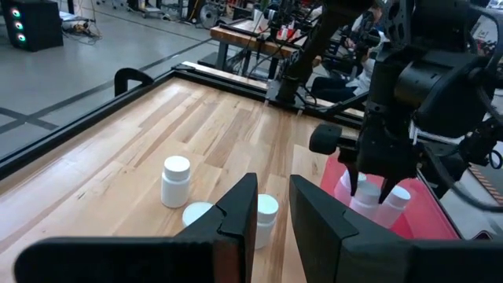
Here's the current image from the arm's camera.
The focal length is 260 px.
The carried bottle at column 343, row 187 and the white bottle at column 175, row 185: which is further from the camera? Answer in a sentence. That's the carried bottle.
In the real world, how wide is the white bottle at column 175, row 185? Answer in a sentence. I'd estimate 3.8 cm.
